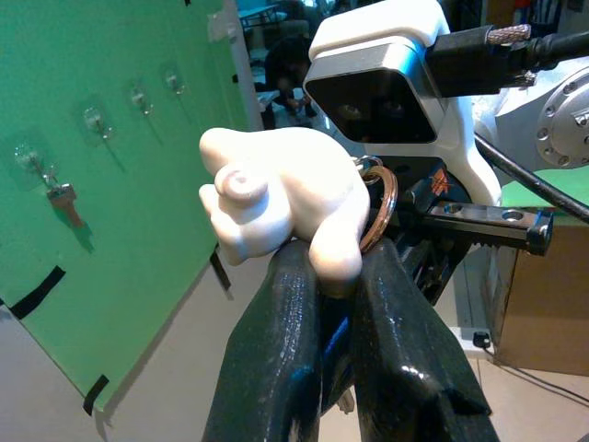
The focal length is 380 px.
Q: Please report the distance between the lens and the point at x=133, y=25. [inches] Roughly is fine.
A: 20 inches
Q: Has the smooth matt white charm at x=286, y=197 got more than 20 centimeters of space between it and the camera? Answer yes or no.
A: No
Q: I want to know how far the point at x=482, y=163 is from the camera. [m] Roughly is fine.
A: 0.15 meters
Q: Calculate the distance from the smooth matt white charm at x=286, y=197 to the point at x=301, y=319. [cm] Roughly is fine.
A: 4 centimeters
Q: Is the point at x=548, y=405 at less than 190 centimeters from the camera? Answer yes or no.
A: Yes
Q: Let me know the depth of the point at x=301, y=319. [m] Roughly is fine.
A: 0.07 meters
